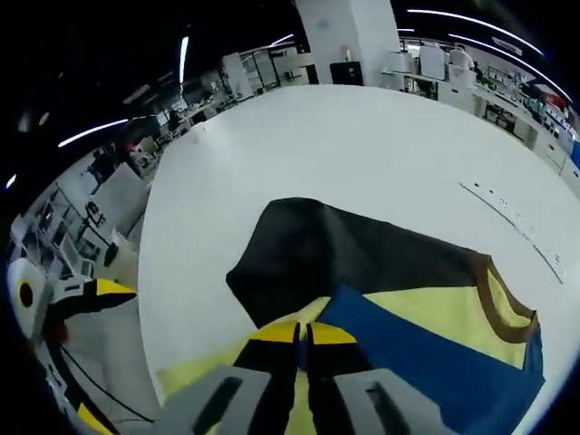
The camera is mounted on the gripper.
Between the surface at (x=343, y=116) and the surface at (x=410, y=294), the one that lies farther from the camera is the surface at (x=343, y=116).
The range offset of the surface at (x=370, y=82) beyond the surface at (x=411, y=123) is 1.273 metres.
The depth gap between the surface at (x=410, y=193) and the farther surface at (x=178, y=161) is 0.386 metres.
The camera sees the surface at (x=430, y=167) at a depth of 0.274 metres.
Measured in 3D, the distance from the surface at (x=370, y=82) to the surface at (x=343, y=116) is 2.012 metres.
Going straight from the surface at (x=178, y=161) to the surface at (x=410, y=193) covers 0.797 metres.
